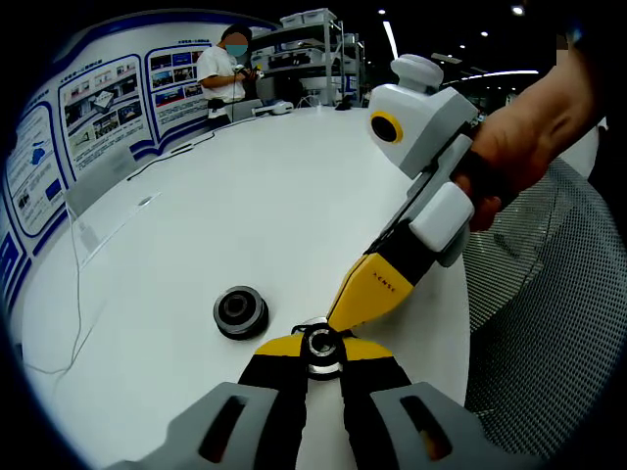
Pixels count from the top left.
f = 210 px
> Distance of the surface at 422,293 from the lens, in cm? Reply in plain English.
From where the picture was taken, the surface at 422,293 is about 17 centimetres away.
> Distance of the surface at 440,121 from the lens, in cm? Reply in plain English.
From where the picture was taken, the surface at 440,121 is about 9 centimetres away.
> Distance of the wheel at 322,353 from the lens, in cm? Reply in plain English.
From where the picture was taken, the wheel at 322,353 is about 11 centimetres away.
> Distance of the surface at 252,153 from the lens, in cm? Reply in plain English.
From where the picture was taken, the surface at 252,153 is about 50 centimetres away.
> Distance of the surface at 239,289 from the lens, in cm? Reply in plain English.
From where the picture was taken, the surface at 239,289 is about 16 centimetres away.
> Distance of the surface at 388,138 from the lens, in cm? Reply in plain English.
From where the picture was taken, the surface at 388,138 is about 14 centimetres away.
